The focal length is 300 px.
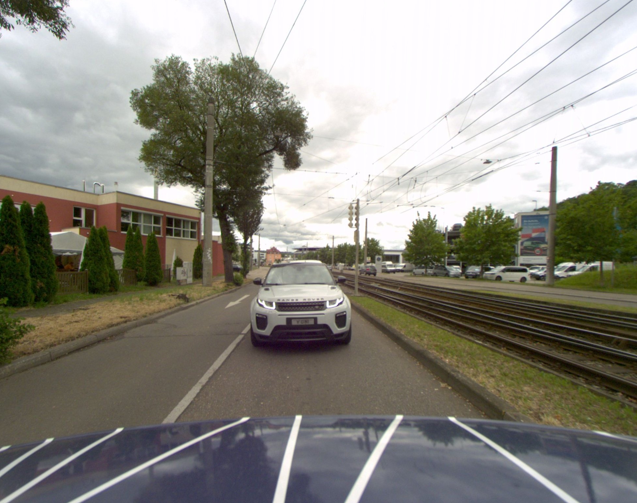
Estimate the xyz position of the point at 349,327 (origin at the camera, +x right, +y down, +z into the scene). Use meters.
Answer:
(0.53, 1.37, 5.32)

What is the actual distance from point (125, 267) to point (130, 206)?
9.83 metres

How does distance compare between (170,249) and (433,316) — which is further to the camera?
(170,249)

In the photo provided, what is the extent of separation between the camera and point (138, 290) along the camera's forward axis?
15.5 meters

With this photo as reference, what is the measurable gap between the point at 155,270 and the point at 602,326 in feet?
65.4

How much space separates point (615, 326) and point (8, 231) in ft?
59.2

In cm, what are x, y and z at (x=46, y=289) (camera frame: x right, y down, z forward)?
(-937, 132, 960)

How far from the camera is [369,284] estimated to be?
2496 cm

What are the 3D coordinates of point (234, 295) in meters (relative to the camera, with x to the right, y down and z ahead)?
(-4.79, 2.50, 16.39)

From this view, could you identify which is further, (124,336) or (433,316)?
(433,316)

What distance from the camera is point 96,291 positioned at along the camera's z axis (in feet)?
40.5

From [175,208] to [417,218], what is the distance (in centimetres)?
3470

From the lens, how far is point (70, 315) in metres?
8.70

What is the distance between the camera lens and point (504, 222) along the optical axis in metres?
33.6

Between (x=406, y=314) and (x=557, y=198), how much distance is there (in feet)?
74.1

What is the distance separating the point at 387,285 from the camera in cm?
2319

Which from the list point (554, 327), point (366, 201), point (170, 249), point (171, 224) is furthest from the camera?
point (171, 224)

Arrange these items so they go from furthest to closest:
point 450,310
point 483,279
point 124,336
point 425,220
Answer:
1. point 425,220
2. point 483,279
3. point 450,310
4. point 124,336

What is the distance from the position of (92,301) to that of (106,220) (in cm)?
1420

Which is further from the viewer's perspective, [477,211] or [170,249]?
[477,211]

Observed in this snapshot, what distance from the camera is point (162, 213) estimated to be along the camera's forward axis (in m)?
26.0

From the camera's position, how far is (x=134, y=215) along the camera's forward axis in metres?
24.0

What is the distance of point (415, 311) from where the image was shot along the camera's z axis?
33.6 feet
